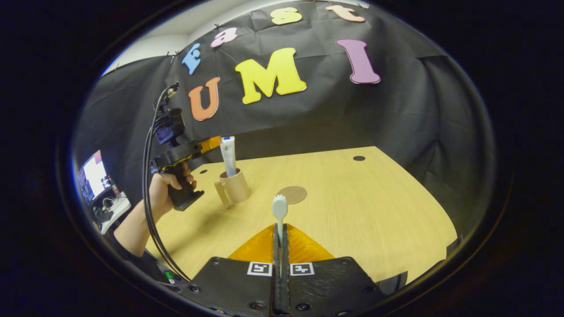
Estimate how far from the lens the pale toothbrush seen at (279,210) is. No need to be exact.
Approximately 5 inches.
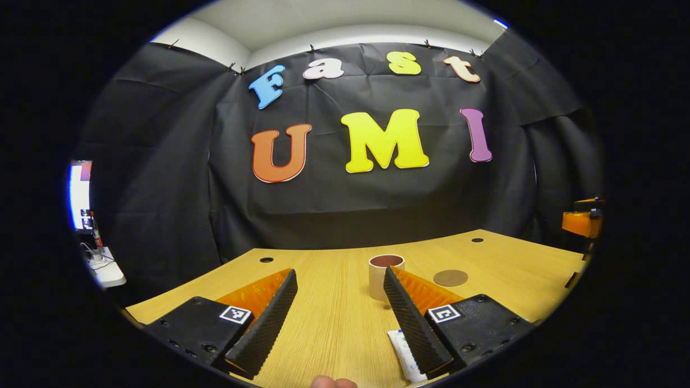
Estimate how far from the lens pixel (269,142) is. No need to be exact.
Approximately 28 inches.
